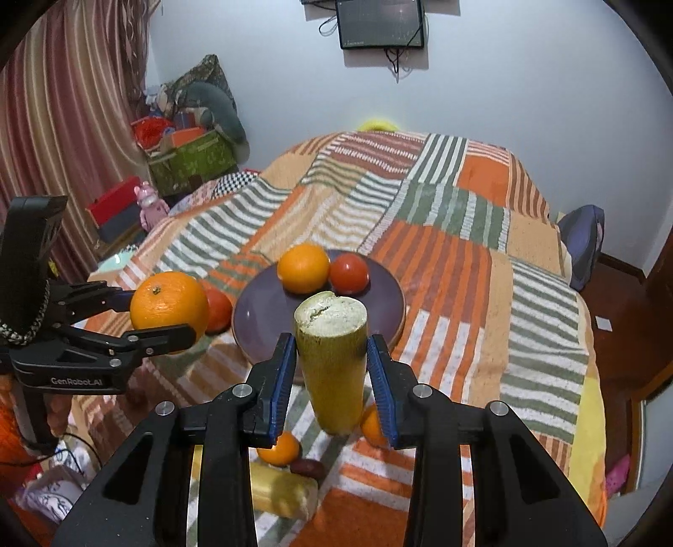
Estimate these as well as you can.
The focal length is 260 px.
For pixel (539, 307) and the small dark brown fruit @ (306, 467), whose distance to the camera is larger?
Pixel (539, 307).
